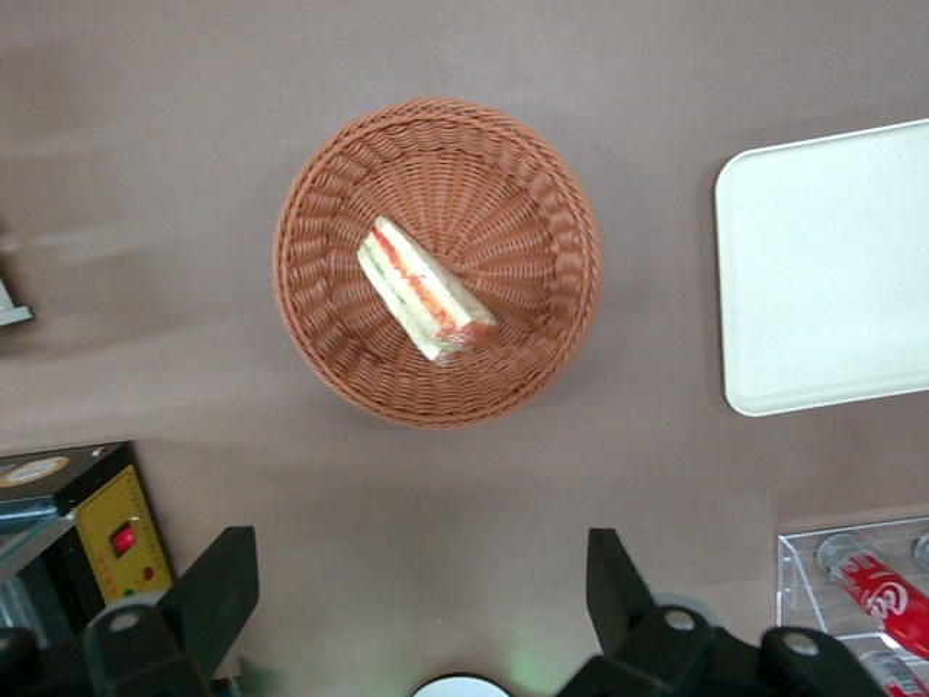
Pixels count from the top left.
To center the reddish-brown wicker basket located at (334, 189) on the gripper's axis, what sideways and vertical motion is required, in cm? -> Left by 10.7 cm, up by 14.3 cm
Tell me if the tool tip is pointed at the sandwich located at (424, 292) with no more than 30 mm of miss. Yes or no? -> No
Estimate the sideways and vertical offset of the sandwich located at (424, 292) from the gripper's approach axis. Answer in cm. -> Left by 2.2 cm, up by 5.3 cm
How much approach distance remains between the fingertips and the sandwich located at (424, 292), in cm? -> 31.4 cm
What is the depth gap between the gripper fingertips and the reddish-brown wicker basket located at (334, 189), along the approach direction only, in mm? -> 376 mm
